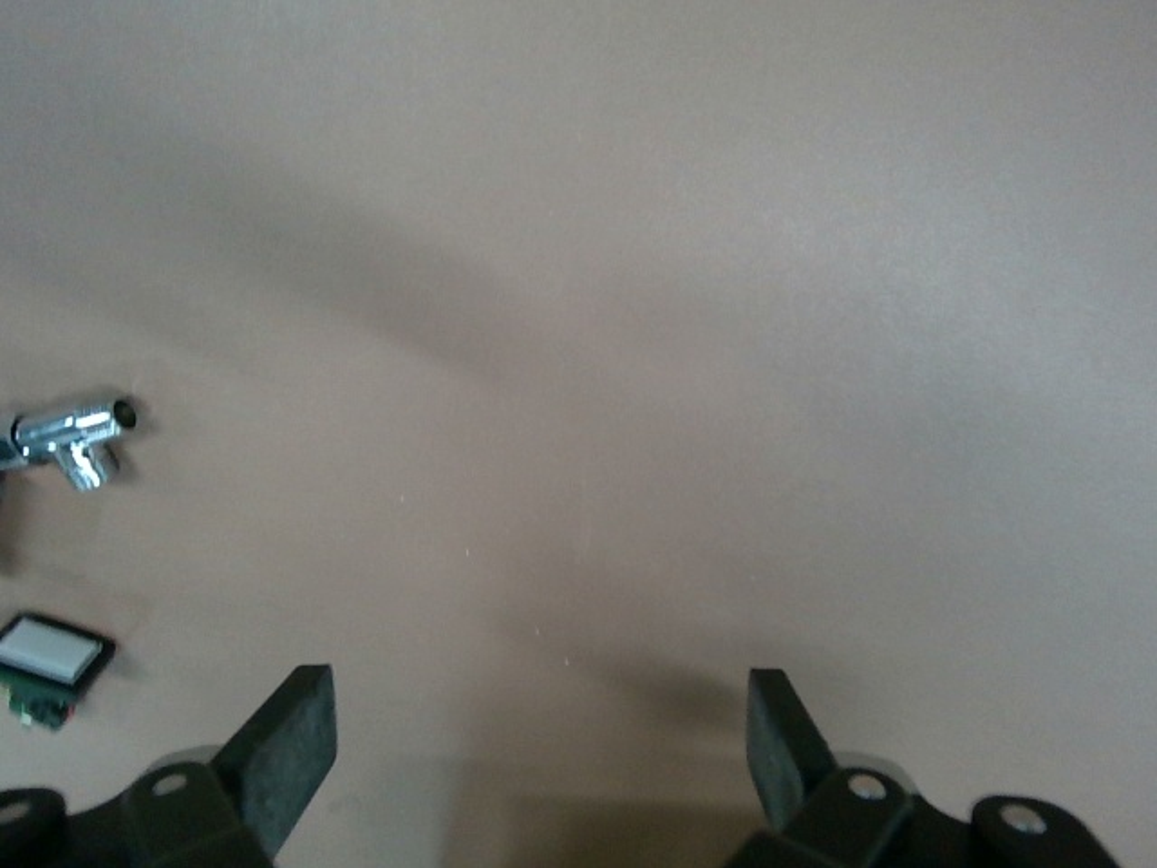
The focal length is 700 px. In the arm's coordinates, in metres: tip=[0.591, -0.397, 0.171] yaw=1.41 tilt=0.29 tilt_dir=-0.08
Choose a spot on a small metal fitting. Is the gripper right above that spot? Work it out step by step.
Small metal fitting: at (73, 436)
Going straight down, the gripper lands at: (552, 435)
Gap right in the picture ≈ -0.210 m
Gap up in the picture ≈ 0.013 m
Picture right, in the arm's axes = (cos(yaw), sin(yaw)) = (cos(1.41), sin(1.41)) = (0.160, 0.987)
Picture up, in the arm's axes = (-sin(yaw), cos(yaw)) = (-0.987, 0.160)
Move = gap right × picture right + gap up × picture up = -0.210 × (0.160, 0.987) + 0.013 × (-0.987, 0.160) = (-0.046, -0.205) m
Goal = tip + move = (0.591, -0.397) + (-0.046, -0.205) = (0.545, -0.602) m
Length of the move = √((-0.046)² + (-0.205)²) = 0.210 m
Lined up (within 0.02 m)? 0.210 ≥ 0.02, so no
